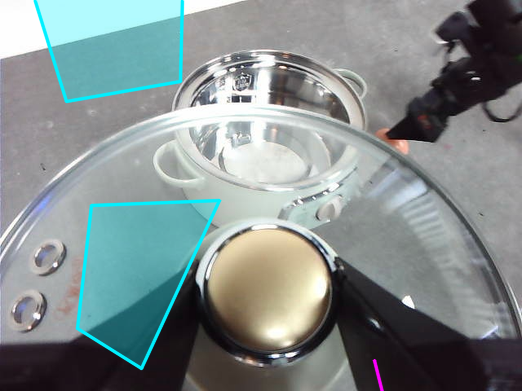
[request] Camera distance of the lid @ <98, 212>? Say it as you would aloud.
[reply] Fifty centimetres.
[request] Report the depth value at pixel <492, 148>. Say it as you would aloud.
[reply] Sixty-three centimetres.
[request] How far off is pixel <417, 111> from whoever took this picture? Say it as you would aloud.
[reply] Forty-seven centimetres.
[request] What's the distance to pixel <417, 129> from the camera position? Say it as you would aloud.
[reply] Forty-nine centimetres.
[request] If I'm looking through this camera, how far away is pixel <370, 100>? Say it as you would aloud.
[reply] Sixty-seven centimetres.
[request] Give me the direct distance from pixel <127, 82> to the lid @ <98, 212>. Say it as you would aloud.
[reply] Twenty-eight centimetres.
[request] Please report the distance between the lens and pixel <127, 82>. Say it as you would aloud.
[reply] Sixty-six centimetres.
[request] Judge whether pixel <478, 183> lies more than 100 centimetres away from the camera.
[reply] Nope.
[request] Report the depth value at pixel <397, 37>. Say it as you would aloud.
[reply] Seventy-eight centimetres.
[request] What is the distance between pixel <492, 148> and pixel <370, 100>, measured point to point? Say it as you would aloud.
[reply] Twenty-two centimetres.
